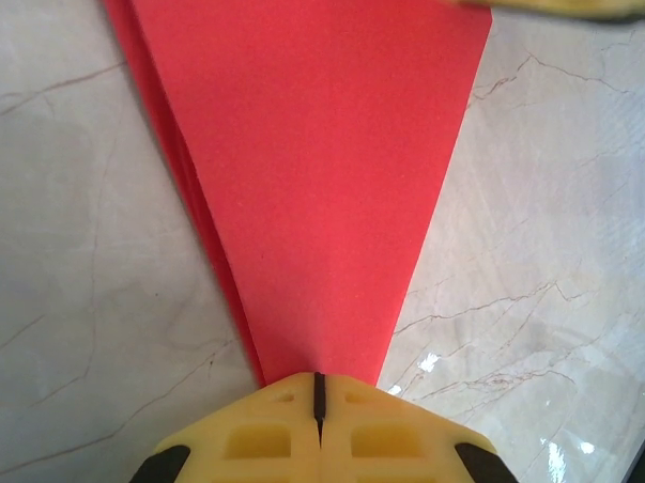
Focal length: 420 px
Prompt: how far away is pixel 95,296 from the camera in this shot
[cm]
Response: 6.7 centimetres, roughly.

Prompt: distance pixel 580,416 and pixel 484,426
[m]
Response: My estimate is 0.088 metres.

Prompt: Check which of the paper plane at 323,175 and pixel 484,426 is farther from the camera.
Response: Pixel 484,426, it's more distant.

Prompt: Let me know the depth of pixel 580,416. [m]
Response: The camera is 0.200 metres from pixel 580,416.

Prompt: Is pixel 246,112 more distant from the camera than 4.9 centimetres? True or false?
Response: True

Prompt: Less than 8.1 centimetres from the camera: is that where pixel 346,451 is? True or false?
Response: True

